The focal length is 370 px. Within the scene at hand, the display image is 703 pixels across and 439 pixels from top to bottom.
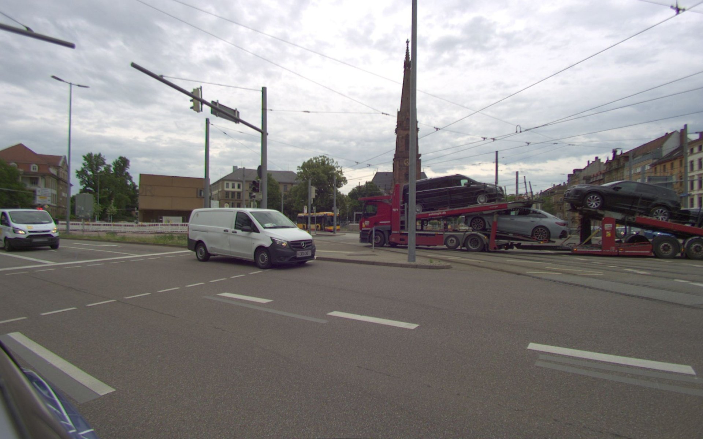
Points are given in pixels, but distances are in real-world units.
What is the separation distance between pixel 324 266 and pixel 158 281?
16.0 ft

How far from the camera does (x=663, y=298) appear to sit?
658 cm

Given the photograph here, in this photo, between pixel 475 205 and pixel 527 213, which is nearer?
pixel 527 213

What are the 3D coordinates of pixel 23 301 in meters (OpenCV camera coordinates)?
(-6.05, 1.51, 6.86)

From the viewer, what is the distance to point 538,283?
837 cm

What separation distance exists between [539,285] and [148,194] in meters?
52.8

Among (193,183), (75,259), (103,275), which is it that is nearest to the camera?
(103,275)

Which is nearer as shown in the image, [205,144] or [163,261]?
[163,261]

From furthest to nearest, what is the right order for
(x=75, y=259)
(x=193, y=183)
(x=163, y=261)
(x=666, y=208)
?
1. (x=193, y=183)
2. (x=666, y=208)
3. (x=75, y=259)
4. (x=163, y=261)

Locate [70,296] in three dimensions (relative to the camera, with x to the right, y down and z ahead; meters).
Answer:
(-5.54, 1.52, 7.34)

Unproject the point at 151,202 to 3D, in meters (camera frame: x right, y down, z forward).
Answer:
(-26.84, -2.12, 50.44)

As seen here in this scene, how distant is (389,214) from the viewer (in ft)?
68.5

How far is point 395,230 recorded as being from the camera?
20551 millimetres

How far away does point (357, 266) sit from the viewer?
465 inches

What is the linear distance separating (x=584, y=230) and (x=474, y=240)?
5.69 m

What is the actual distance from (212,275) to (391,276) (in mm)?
4892

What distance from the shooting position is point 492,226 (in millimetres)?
17982

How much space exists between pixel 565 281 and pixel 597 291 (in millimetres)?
1301

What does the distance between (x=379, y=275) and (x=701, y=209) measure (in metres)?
16.1

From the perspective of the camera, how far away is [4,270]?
11.1m

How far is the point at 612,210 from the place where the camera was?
16.4 m

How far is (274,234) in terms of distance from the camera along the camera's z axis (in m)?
11.6

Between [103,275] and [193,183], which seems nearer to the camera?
[103,275]
